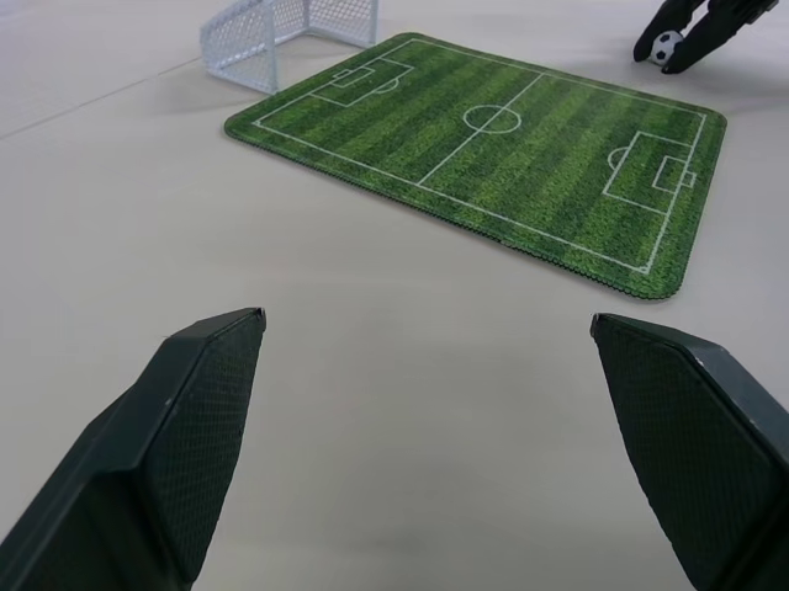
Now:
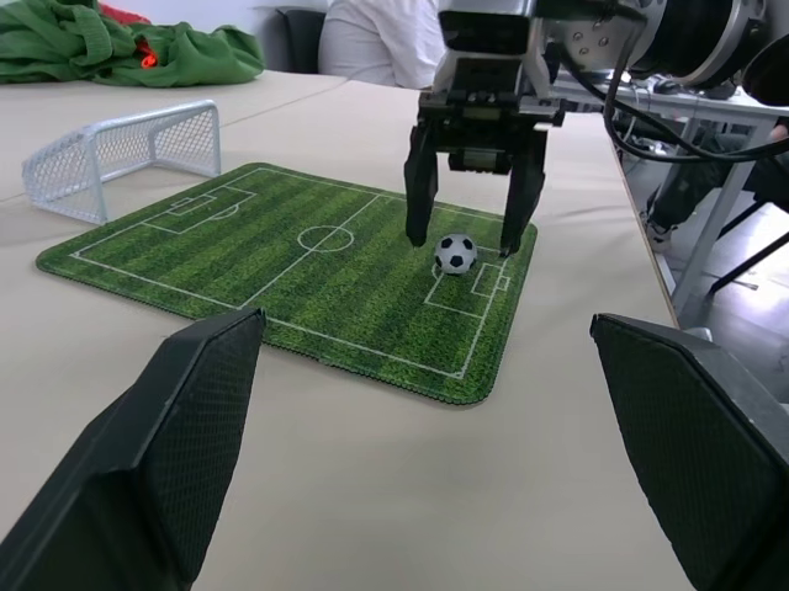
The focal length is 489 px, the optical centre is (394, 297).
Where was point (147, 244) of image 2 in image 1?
[319, 115]
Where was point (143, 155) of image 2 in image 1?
[297, 22]
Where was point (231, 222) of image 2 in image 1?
[394, 96]
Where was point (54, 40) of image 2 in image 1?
out of view
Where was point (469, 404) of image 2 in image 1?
[656, 299]
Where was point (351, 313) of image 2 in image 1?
[528, 198]
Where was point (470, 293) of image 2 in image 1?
[651, 187]
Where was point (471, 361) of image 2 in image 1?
[657, 257]
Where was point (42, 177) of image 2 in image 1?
[218, 44]
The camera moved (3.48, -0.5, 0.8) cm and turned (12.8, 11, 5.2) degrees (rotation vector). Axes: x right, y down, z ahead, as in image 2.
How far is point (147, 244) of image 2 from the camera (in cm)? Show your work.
In image 1: (319, 115)
Lens distortion: small
Corrected for the turn = (319, 115) rotated by (-12.8, -11, -5.2) degrees = (214, 237)
Shift in x = 214 - 147 = 67 px
Pixels from centre = 214 - 394 = -180 px
Depth = (focal length × move right - pixels from centre × move ahead) / shift = (489 × 3.48 - (-180) × 0.8) / 67 = (1701.72 - (-144)) / 67 = 1845.72 / 67 = 27.5 cm
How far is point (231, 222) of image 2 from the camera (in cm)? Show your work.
In image 1: (394, 96)
Lens distortion: small
Corrected for the turn = (394, 96) rotated by (-12.8, -11, -5.2) degrees = (289, 217)
Shift in x = 289 - 231 = 58 px
Pixels from centre = 289 - 394 = -105 px
Depth = (focal length × move right - pixels from centre × move ahead) / shift = (489 × 3.48 - (-105) × 0.8) / 58 = (1701.72 - (-84)) / 58 = 1785.72 / 58 = 30.8 cm
